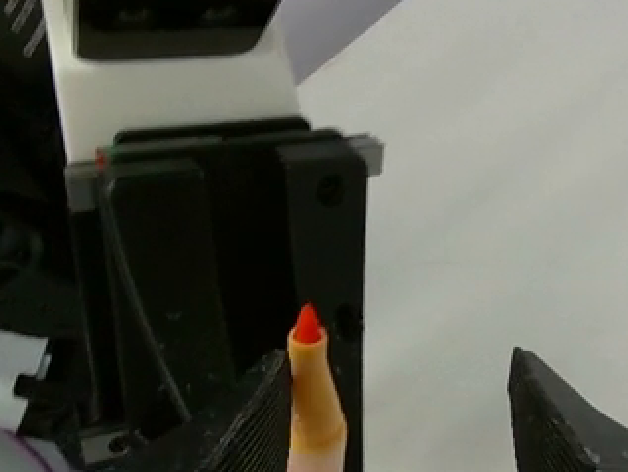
the point at <302, 165> observed depth: 7.2 inches
the point at <183, 221> depth from viewpoint: 6.9 inches
the point at <571, 355> camera range: 17.2 inches
the point at <603, 367> distance from the point at <183, 221>: 12.8 inches
depth of the point at <603, 367>: 16.7 inches
